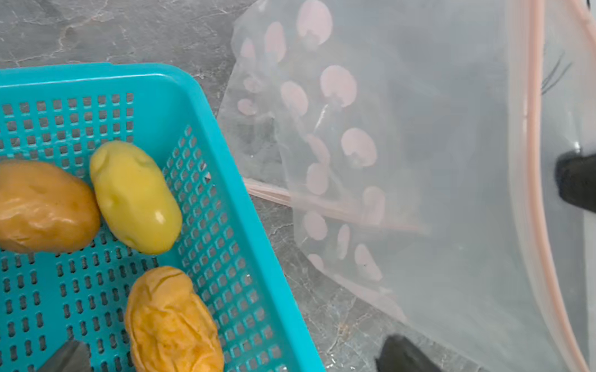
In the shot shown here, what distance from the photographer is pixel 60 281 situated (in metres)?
0.27

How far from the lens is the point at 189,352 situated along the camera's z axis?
0.24 metres

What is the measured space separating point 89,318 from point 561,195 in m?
0.29

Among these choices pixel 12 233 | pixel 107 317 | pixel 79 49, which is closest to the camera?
pixel 12 233

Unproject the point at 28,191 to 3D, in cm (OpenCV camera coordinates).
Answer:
(-18.4, 0.4, 23.1)

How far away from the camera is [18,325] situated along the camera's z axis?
24.4cm

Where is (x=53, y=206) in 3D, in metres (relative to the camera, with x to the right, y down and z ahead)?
(-0.171, 0.014, 0.240)

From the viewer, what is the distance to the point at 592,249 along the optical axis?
19.2 cm

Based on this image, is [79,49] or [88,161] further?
[79,49]

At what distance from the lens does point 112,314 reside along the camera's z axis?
0.903ft

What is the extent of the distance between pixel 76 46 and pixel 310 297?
0.35m

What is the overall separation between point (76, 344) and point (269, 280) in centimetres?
15.4

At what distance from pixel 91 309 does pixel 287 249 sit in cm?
17.9

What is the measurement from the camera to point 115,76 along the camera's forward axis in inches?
10.03

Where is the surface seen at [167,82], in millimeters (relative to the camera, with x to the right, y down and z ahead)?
(-103, -76, 277)

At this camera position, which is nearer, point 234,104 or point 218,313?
point 218,313

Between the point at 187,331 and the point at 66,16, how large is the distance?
37.3 cm

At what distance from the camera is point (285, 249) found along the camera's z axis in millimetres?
373

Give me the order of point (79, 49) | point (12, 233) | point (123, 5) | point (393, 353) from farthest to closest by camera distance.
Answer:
point (123, 5) > point (79, 49) > point (12, 233) > point (393, 353)

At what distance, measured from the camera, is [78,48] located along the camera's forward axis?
1.247ft

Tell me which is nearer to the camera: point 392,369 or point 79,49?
point 392,369

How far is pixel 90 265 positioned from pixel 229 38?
0.34 m

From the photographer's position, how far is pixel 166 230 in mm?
273
